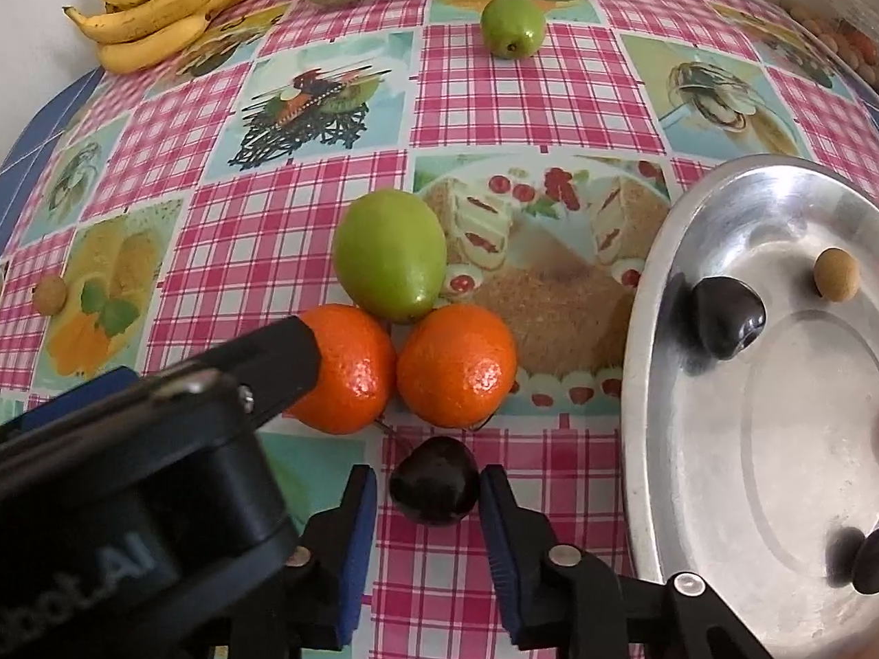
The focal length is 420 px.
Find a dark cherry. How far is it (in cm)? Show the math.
Location: (434, 484)
Edge pixels: (406, 515), (469, 452)
Size in the image = sqrt((469 - 406)^2 + (515 - 452)^2) = 89 px
Physical size ≈ 2.7 cm
Depth = focal length * physical size / size in the image = 420 * 2.7 / 89 = 12.7 cm
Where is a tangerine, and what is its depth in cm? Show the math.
Location: (457, 363)
Edge pixels: (429, 422), (486, 309)
Size in the image = sqrt((486 - 429)^2 + (422 - 309)^2) = 127 px
Physical size ≈ 3.6 cm
Depth = focal length * physical size / size in the image = 420 * 3.6 / 127 = 11.9 cm
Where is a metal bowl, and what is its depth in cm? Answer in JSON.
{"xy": [759, 460], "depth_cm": 11.7}
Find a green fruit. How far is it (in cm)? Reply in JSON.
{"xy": [388, 242], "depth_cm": 12.4}
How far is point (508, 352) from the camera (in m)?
0.12
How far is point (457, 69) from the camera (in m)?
0.19
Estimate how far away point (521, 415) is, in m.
0.14
